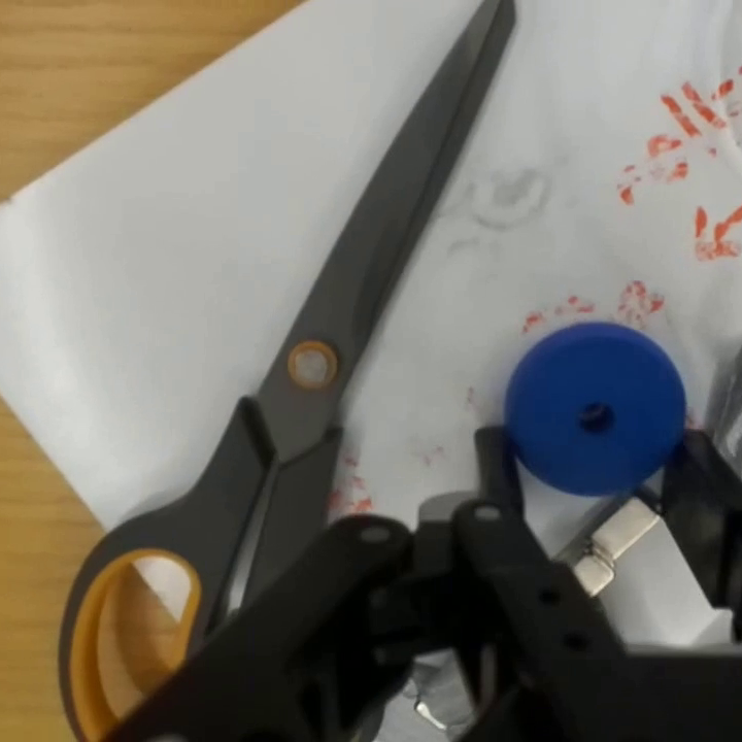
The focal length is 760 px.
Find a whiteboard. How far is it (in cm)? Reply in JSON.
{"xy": [103, 268], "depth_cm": 16.0}
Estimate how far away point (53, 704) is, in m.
0.197
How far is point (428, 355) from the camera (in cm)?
16.4
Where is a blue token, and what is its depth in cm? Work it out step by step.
Location: (594, 371)
Edge pixels: (504, 409), (685, 409)
Span in the image = 685 - 504 = 181 px
Real span ~ 3.7 cm
Depth = focal length * real span / span in the image = 760 * 3.7 / 181 = 15.5 cm
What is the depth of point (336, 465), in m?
0.167
